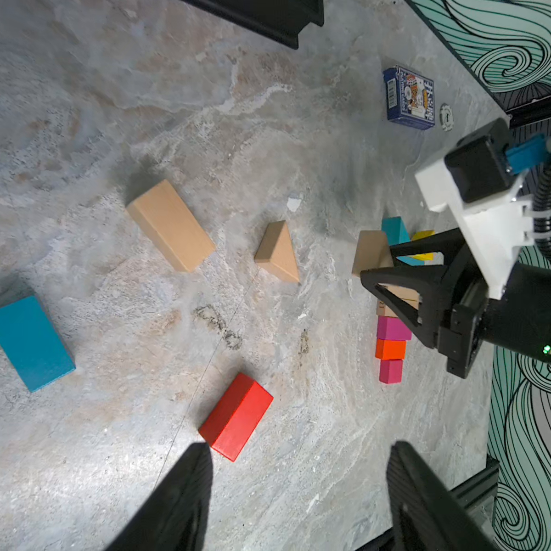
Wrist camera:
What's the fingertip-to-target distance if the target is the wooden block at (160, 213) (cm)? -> about 18.4cm
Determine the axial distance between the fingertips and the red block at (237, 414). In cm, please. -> about 12.3cm
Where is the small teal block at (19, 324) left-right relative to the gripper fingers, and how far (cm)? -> left: 16.1cm
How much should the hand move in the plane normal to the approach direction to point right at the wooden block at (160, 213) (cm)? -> left: 9.7cm, up: 2.9cm
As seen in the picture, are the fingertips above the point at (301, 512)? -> yes
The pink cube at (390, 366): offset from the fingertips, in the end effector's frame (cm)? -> right: 12.3cm, down: 19.1cm, forward: 25.5cm
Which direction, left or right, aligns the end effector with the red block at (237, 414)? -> left
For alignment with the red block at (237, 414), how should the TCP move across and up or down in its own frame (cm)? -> left: 5.1cm, down: 12.3cm
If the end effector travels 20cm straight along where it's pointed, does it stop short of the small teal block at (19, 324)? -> no
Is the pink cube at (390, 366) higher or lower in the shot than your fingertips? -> higher
